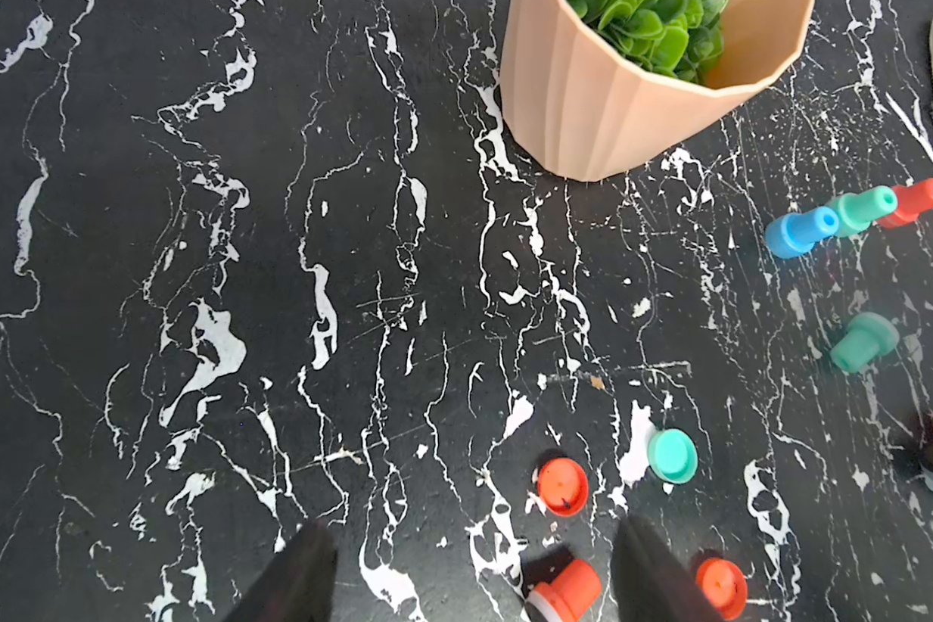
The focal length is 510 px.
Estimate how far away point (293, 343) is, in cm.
26.0
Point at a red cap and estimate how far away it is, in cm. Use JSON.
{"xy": [719, 576], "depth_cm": 27.0}
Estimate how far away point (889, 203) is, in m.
0.320
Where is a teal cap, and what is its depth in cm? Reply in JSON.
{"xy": [669, 450], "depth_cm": 28.1}
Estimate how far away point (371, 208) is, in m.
0.287
